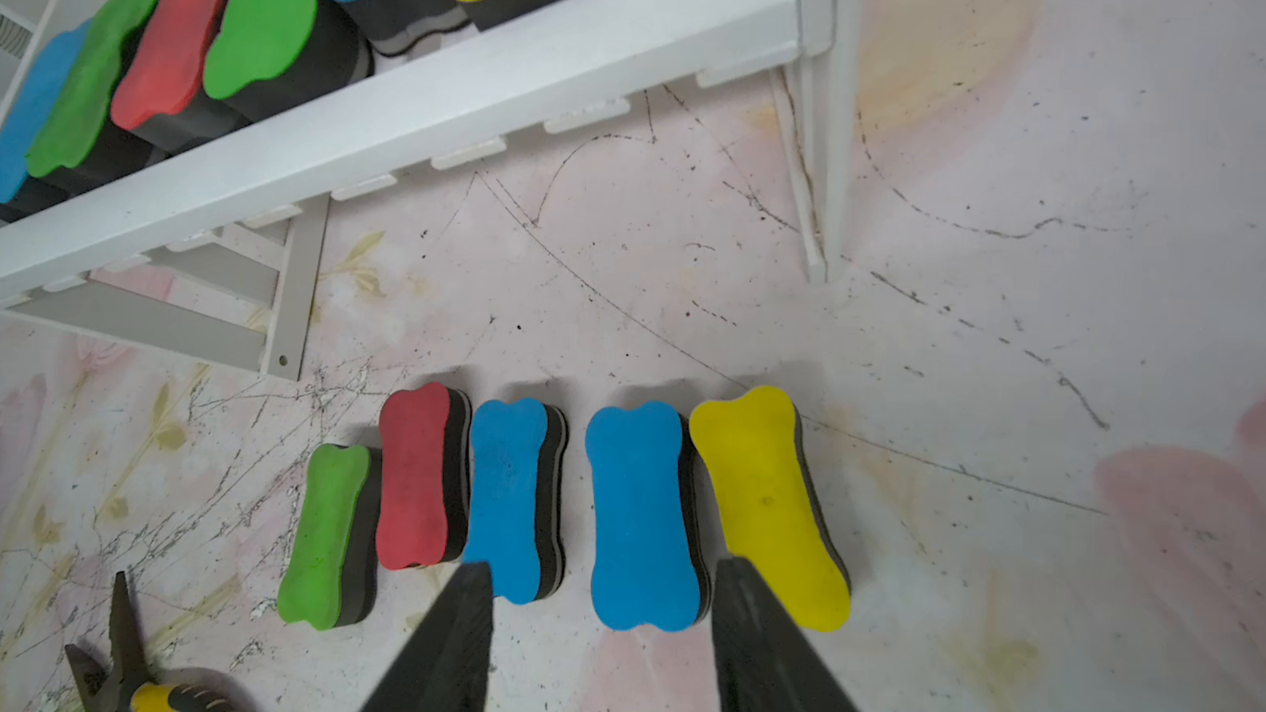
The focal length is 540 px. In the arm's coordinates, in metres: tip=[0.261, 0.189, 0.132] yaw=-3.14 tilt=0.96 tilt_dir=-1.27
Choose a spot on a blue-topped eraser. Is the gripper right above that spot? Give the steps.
Blue-topped eraser: pixel (516, 430)
Spot straight below the gripper: (722, 570)
Error right in the image ≈ -0.077 m
Error up in the image ≈ 0.048 m
Image right, in the arm's axes = (cos(yaw), sin(yaw)) = (cos(-3.14), sin(-3.14)) = (-1.000, -0.002)
Image up, in the arm's axes = (-sin(yaw), cos(yaw)) = (0.002, -1.000)
Move = error right · image right + error up · image up = -0.077 · (-1.000, -0.002) + 0.048 · (0.002, -1.000) = (0.077, -0.048) m
Target = tip + move = (0.261, 0.189) + (0.077, -0.048) = (0.338, 0.141) m
Length of the move = √(0.077² + (-0.048)²) = 0.091 m
Lined up (within 0.02 m)? 0.091 ≥ 0.02, so no
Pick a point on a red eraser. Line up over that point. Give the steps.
Red eraser: pixel (424, 417)
Spot straight below the gripper: (722, 570)
Error right in the image ≈ -0.126 m
Error up in the image ≈ 0.056 m
Image right, in the arm's axes = (cos(yaw), sin(yaw)) = (cos(-3.14), sin(-3.14)) = (-1.000, -0.002)
Image up, in the arm's axes = (-sin(yaw), cos(yaw)) = (0.002, -1.000)
Move = error right · image right + error up · image up = -0.126 · (-1.000, -0.002) + 0.056 · (0.002, -1.000) = (0.126, -0.056) m
Target = tip + move = (0.261, 0.189) + (0.126, -0.056) = (0.387, 0.133) m
Length of the move = √(0.126² + (-0.056)²) = 0.138 m
Lined up already (within 0.02 m)? 0.138 ≥ 0.02, so no
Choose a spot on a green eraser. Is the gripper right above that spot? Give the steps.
Green eraser: pixel (328, 577)
Spot straight below the gripper: (722, 570)
Error right in the image ≈ -0.166 m
Error up in the image ≈ -0.006 m
Image right, in the arm's axes = (cos(yaw), sin(yaw)) = (cos(-3.14), sin(-3.14)) = (-1.000, -0.002)
Image up, in the arm's axes = (-sin(yaw), cos(yaw)) = (0.002, -1.000)
Move = error right · image right + error up · image up = -0.166 · (-1.000, -0.002) + (-0.006) · (0.002, -1.000) = (0.166, 0.006) m
Target = tip + move = (0.261, 0.189) + (0.166, 0.006) = (0.427, 0.195) m
Length of the move = √(0.166² + 0.006²) = 0.166 m
Lined up (within 0.02 m)? 0.166 ≥ 0.02, so no
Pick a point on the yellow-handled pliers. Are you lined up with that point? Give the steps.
Yellow-handled pliers: pixel (120, 697)
Spot straight below the gripper: (722, 570)
Error right in the image ≈ -0.295 m
Error up in the image ≈ -0.059 m
Image right, in the arm's axes = (cos(yaw), sin(yaw)) = (cos(-3.14), sin(-3.14)) = (-1.000, -0.002)
Image up, in the arm's axes = (-sin(yaw), cos(yaw)) = (0.002, -1.000)
Move = error right · image right + error up · image up = -0.295 · (-1.000, -0.002) + (-0.059) · (0.002, -1.000) = (0.295, 0.060) m
Target = tip + move = (0.261, 0.189) + (0.295, 0.060) = (0.556, 0.249) m
Length of the move = √(0.295² + 0.060²) = 0.301 m
Lined up (within 0.02 m)? 0.301 ≥ 0.02, so no
